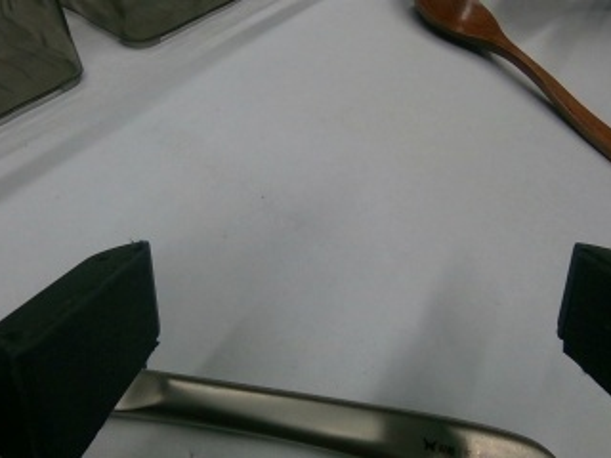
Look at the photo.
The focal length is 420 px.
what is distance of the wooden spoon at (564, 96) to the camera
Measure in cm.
About 20.1cm from the camera.
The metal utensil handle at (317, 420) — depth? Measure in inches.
Its depth is about 4.2in.
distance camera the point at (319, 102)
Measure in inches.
The depth is 7.5in.
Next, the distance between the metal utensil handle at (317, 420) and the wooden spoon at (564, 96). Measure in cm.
Around 19.5cm, point to point.
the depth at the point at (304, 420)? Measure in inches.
Estimated at 4.2in.
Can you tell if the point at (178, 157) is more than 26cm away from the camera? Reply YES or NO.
NO.
